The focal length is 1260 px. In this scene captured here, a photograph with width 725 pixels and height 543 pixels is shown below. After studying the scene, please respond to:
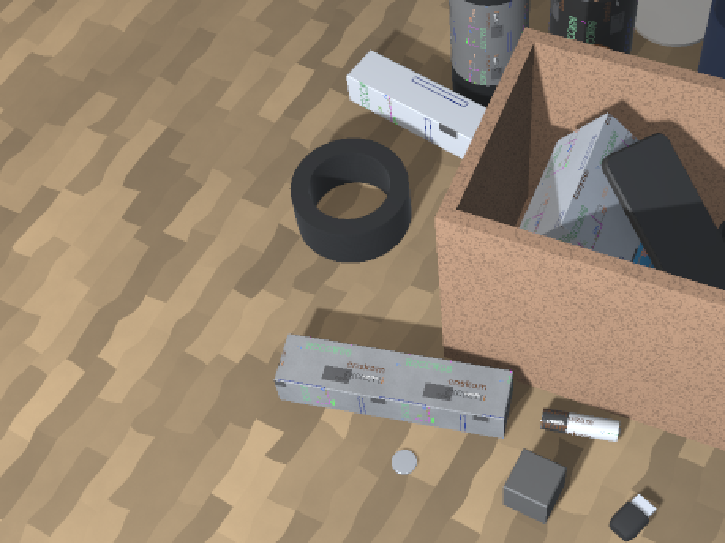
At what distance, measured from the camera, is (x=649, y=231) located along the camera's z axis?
0.970m

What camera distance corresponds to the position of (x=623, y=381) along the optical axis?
102.2cm

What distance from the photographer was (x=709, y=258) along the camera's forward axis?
985 mm

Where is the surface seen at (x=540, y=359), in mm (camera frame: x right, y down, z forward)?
(149, 73, 1049)

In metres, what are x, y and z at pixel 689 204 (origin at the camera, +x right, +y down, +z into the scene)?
(0.259, -0.053, 0.992)

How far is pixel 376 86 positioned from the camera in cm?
124.2

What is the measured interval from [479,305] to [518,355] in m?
0.073

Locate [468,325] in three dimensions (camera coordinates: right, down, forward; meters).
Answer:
(0.089, 0.046, 1.053)

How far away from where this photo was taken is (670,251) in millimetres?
972

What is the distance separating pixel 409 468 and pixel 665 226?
295 mm

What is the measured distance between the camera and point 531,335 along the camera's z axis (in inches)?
40.22

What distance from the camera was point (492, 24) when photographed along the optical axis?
1.155 metres

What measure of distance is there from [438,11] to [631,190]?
442 mm

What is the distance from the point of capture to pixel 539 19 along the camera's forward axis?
1321 millimetres

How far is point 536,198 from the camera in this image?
1.008 metres
